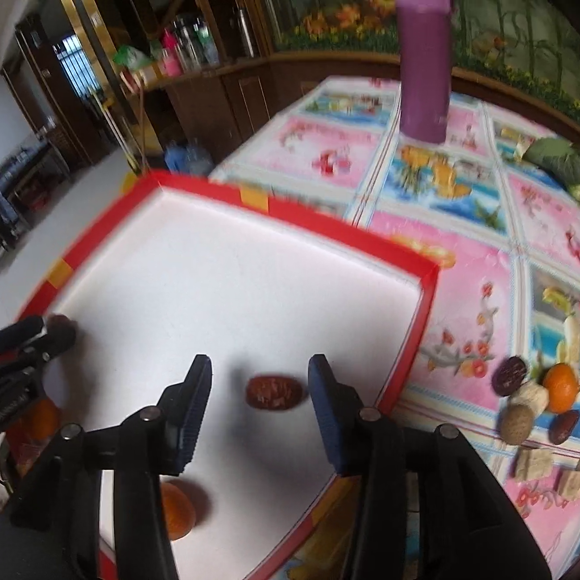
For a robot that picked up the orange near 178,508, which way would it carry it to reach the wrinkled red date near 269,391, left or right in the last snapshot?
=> right
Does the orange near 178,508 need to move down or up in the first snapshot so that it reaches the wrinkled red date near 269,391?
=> up
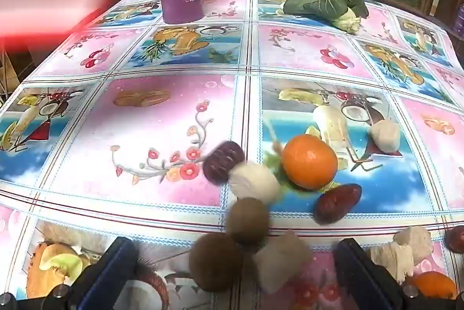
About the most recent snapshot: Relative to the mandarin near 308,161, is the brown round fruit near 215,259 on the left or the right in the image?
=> left
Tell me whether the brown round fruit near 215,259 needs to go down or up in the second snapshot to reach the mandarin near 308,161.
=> up
